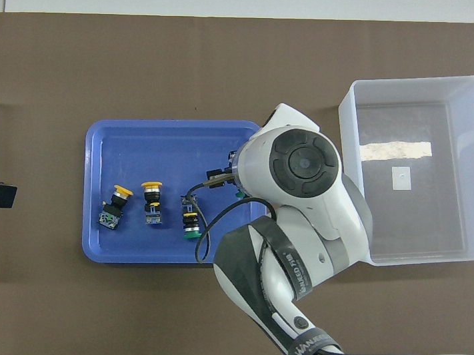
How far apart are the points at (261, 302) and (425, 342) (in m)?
0.552
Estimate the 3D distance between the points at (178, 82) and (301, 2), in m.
0.305
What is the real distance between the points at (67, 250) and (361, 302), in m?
0.561
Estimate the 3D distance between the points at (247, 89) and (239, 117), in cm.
6.3
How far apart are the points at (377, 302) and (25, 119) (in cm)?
76.0
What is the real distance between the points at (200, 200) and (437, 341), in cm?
51.3
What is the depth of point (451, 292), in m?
0.857
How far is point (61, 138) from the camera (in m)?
0.892
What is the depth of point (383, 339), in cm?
85.0
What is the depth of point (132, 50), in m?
0.925
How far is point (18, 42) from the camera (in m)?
0.921
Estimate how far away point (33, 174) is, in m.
0.885
